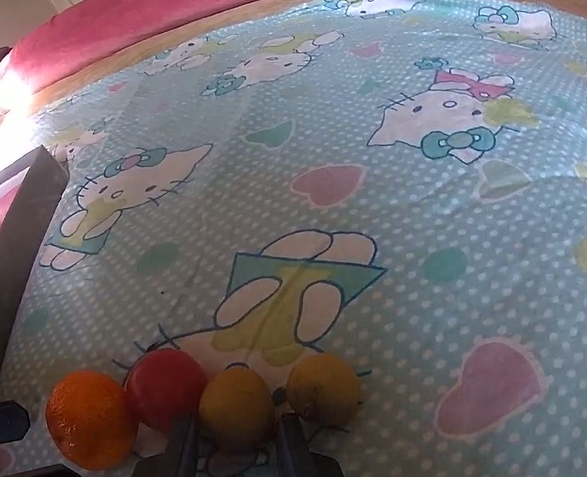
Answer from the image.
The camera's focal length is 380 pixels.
1. Need to know if point column 428, row 289 is further from the camera than point column 265, row 14. Answer yes or no.
no
2. Need to know if point column 285, row 455 is further from the camera than point column 381, row 49. Answer yes or no.
no
3. Need to know if point column 53, row 105 is further from the camera than point column 89, row 59. Answer yes or no.
no
4. Estimate the camera's range to point column 396, row 69. Reply in plain English.
Approximately 244 millimeters.
